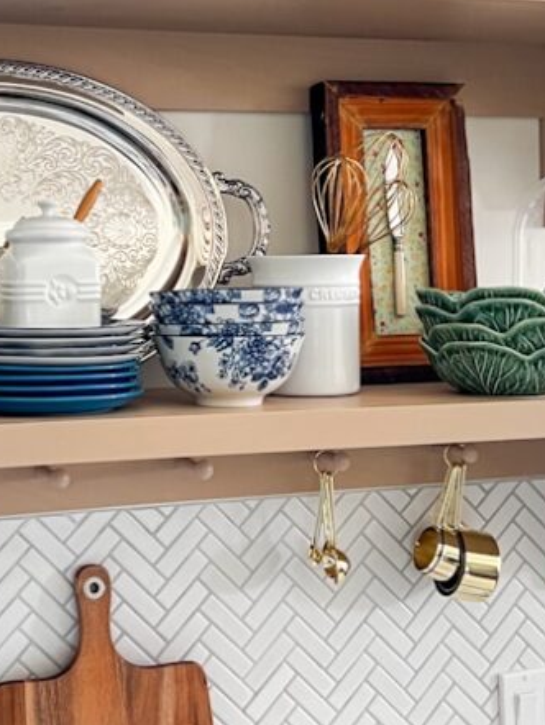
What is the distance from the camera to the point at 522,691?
5.36 ft

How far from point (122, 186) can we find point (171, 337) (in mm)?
205

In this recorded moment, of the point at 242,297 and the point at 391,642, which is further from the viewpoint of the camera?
the point at 391,642

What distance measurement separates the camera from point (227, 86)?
143 cm

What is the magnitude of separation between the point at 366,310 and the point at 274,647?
347 millimetres

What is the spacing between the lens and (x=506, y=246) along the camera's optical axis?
5.25 ft

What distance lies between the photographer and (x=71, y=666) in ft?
4.57

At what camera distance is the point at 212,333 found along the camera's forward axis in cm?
122

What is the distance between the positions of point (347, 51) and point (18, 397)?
0.55m

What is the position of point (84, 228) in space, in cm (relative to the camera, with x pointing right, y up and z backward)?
(-16, 11, -122)

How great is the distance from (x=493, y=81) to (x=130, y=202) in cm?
44

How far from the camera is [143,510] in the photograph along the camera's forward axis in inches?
56.8

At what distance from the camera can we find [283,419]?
1.21 m

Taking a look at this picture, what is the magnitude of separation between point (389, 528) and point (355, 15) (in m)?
0.53

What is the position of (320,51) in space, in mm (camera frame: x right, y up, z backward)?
(50, 314, -1482)

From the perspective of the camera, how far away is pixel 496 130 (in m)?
1.59

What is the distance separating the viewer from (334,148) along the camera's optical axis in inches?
57.4

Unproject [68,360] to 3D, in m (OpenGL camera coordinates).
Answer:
(-0.16, 0.00, -1.17)

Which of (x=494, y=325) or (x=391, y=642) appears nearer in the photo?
(x=494, y=325)

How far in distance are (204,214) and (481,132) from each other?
36 cm
